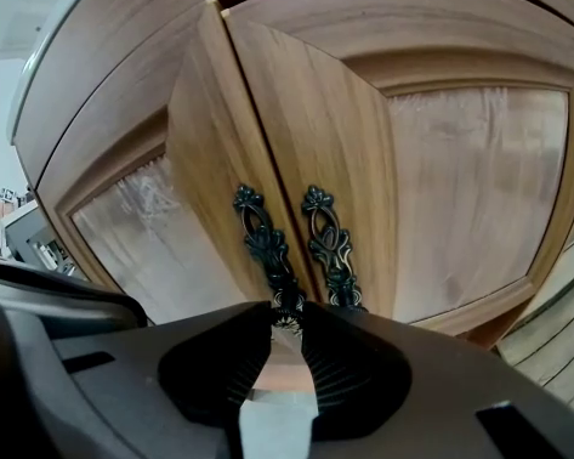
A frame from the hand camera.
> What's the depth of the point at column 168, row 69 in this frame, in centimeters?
Depth: 6.3 centimeters.
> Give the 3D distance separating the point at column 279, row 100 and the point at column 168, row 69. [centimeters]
roughly 6.7 centimeters
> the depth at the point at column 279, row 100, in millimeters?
57 millimeters, roughly.
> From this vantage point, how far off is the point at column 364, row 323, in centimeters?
7.0 centimeters from the camera.
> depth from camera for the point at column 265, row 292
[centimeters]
It's roughly 12.0 centimeters from the lens.
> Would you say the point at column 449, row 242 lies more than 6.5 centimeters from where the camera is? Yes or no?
Yes.
